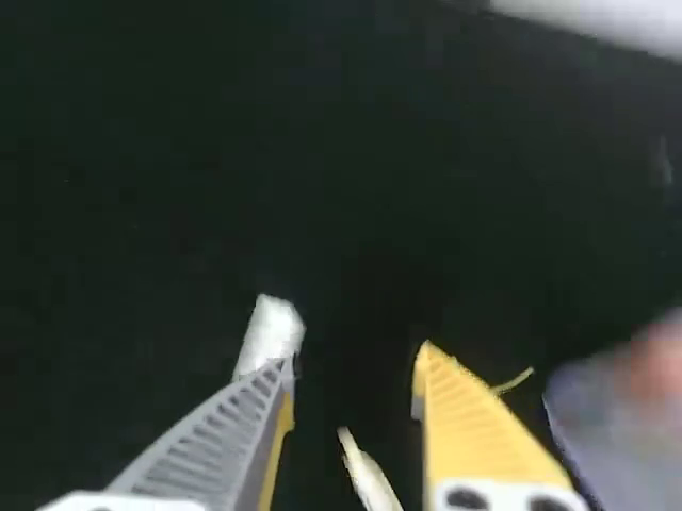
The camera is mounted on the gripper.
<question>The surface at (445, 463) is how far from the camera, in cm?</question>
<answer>8.2 centimetres</answer>
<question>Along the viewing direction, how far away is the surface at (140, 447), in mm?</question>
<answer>200 millimetres</answer>
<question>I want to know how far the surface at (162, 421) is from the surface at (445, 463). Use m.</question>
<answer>0.161 metres</answer>
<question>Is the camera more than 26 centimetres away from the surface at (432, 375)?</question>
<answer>no</answer>
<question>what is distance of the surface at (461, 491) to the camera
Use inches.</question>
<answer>3.0 inches</answer>
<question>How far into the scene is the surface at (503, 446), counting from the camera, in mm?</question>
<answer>85 millimetres</answer>
